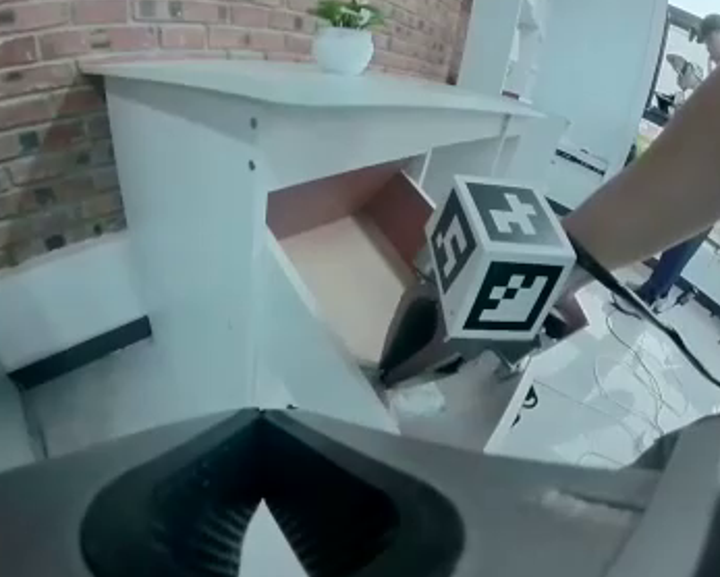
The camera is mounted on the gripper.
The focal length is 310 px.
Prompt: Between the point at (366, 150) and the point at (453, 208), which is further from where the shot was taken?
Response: the point at (366, 150)

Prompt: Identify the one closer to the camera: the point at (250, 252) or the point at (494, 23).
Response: the point at (250, 252)

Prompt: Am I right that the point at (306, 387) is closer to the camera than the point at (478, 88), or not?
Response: yes

